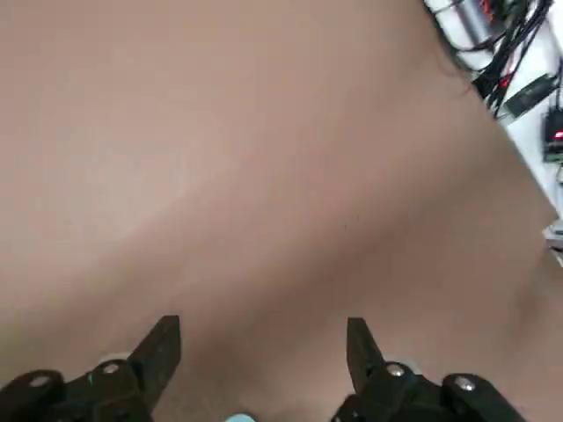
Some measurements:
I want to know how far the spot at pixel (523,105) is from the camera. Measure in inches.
Somewhere near 21.5 in.

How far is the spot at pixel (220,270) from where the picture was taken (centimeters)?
I'd estimate 54.5 cm.

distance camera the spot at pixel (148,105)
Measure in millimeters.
About 522 mm.

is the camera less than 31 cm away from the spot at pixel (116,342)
no

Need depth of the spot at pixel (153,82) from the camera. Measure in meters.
Roughly 0.520 m from the viewpoint.

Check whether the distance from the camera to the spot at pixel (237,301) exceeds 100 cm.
no

